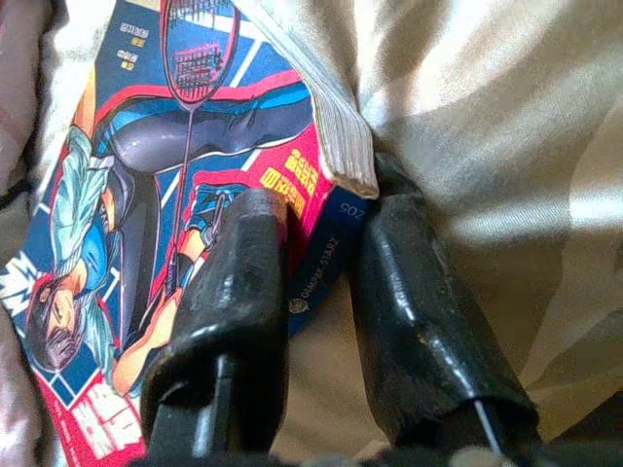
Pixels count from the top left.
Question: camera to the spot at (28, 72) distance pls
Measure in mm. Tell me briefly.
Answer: I'd say 264 millimeters.

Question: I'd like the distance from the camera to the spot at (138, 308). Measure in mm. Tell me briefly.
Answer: I'd say 154 millimeters.

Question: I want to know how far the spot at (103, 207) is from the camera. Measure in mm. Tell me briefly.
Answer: About 182 millimeters.

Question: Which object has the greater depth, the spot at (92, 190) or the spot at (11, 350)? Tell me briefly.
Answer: I think the spot at (11, 350).

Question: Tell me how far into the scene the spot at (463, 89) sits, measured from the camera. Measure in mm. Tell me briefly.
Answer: 83 millimeters from the camera.

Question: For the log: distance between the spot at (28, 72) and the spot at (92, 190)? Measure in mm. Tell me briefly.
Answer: It's about 148 millimeters.

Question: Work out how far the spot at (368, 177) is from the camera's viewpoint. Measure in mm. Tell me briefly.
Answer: Roughly 80 millimeters from the viewpoint.

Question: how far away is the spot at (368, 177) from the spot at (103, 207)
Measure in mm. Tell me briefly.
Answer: Just about 149 millimeters.

